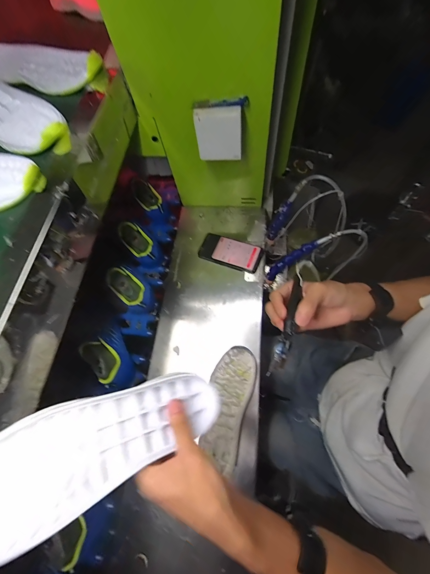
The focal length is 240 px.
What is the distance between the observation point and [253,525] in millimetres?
249

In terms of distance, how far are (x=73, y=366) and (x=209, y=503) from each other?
456 millimetres

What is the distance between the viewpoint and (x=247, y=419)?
58.2 centimetres

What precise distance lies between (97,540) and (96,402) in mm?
441

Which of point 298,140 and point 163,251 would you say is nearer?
point 163,251

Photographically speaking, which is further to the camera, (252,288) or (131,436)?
(252,288)

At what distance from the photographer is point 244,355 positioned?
1.683ft

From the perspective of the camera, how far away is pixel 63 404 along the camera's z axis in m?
0.24

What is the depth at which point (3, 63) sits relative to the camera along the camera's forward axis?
1.438 ft

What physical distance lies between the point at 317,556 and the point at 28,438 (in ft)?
1.06

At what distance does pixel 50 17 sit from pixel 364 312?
932mm

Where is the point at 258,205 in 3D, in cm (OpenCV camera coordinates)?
(11.8, -22.3, 67.0)

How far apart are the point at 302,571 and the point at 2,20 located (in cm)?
120.2

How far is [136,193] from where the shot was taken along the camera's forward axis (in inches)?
27.80

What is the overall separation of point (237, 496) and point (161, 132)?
2.041 feet

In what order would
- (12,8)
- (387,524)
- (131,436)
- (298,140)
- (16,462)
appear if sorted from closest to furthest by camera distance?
(16,462)
(131,436)
(387,524)
(12,8)
(298,140)

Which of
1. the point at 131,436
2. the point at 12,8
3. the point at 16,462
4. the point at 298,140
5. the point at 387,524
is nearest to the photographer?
the point at 16,462

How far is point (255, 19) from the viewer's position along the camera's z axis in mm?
437

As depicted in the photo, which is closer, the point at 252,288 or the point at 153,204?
the point at 252,288

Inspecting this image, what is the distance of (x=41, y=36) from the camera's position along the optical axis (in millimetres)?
613

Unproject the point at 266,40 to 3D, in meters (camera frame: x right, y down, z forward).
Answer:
(0.094, -0.451, 0.449)

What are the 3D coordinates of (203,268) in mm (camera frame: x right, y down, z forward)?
(-30, -48, 625)

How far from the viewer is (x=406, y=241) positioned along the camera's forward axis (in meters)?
0.82
